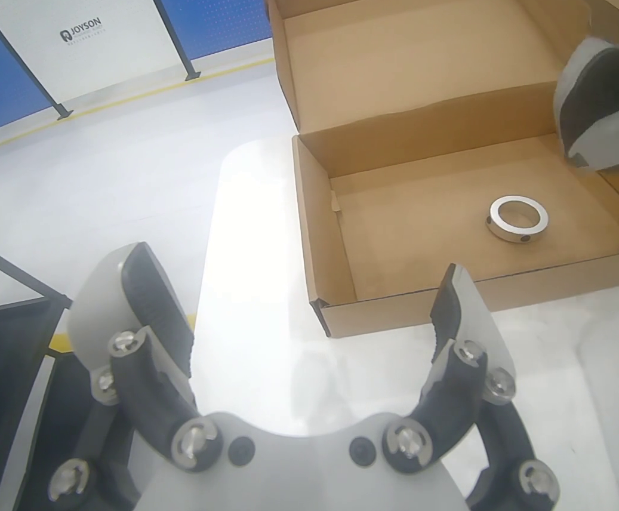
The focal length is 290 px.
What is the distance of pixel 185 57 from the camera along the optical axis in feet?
8.34

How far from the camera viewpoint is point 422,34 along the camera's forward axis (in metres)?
0.34

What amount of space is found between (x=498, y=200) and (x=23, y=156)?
3.71m

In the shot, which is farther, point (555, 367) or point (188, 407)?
point (555, 367)

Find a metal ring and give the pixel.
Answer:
(495, 219)

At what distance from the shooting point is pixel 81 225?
1634 mm

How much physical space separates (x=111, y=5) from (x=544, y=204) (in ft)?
10.77

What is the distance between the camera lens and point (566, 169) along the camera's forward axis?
0.30 m

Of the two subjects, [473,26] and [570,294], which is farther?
[473,26]

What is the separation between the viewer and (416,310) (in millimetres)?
214

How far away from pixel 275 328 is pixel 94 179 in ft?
7.54

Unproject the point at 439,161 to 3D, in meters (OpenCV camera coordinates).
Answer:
(0.158, -0.114, 0.348)

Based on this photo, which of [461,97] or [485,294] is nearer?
[485,294]

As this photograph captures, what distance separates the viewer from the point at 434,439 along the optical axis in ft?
0.19

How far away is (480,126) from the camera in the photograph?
1.078 ft

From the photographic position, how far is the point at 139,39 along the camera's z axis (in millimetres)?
2380

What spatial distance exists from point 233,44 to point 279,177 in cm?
284.2

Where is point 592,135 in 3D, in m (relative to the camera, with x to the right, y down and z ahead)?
(0.119, -0.050, 0.114)
